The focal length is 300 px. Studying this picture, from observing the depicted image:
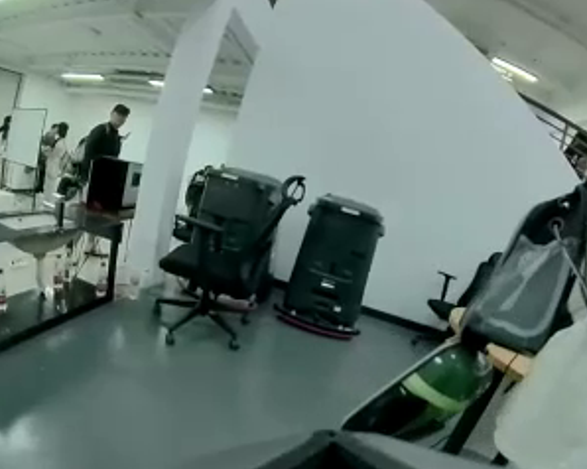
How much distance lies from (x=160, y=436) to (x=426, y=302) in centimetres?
257.2

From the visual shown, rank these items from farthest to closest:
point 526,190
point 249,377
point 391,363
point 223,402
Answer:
point 526,190 > point 391,363 > point 249,377 > point 223,402

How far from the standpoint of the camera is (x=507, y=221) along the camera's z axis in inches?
102.43

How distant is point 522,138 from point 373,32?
187.5cm

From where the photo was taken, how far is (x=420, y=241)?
8.896ft

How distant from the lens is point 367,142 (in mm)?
2758

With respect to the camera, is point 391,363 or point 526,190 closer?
point 391,363

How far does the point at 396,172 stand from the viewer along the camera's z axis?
272.8cm

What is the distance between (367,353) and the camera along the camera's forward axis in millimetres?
2081

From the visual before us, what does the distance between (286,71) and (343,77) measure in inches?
21.98

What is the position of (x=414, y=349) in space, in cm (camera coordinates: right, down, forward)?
(105.2, 99.6, 231.3)

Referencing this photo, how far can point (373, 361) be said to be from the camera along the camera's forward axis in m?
1.972

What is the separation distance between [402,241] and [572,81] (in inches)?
171.66

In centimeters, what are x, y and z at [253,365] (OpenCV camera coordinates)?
(-25.1, 75.4, 162.5)

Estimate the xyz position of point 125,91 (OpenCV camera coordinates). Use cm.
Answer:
(-284.8, -245.8, 470.1)

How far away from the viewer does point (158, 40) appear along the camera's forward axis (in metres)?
3.549

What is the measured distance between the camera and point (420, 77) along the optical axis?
267.8 centimetres

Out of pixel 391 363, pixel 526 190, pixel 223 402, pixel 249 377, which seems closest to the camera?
pixel 223 402

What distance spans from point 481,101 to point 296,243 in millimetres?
2379

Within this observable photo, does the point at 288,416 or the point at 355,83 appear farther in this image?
the point at 355,83

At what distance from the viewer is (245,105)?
116.42 inches

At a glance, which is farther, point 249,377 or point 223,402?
point 249,377

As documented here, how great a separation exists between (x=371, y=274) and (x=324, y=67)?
2083 millimetres
